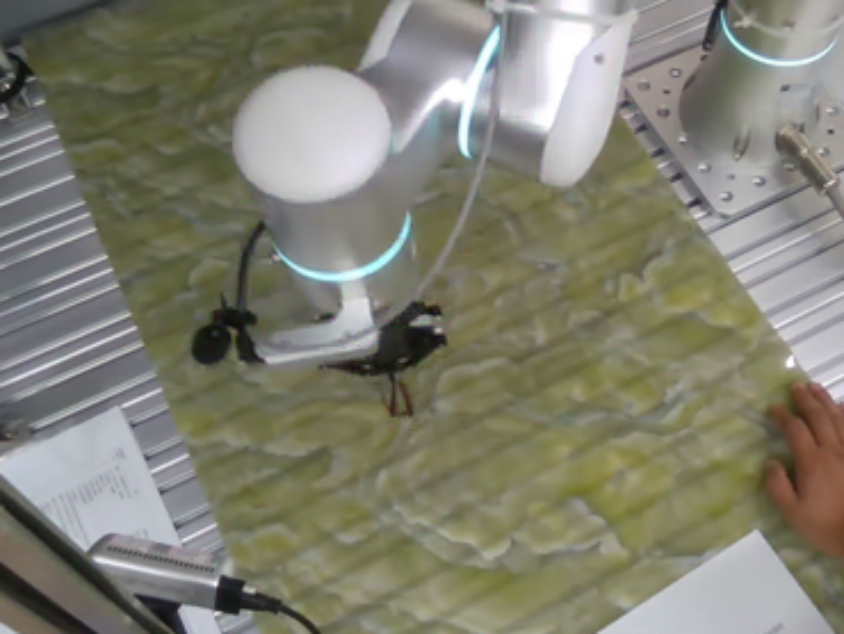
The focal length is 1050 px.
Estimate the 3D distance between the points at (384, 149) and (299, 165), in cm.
6.1
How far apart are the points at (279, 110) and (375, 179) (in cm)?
7.7
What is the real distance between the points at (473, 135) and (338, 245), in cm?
11.5
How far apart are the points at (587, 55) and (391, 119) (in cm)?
13.1
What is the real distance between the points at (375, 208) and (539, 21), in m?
0.157
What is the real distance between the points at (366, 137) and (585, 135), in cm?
14.9
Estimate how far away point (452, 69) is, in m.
0.669
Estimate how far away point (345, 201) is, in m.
0.642
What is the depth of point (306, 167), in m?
0.599
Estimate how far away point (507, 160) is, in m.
0.707
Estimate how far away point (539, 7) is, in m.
0.655
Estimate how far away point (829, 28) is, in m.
1.062
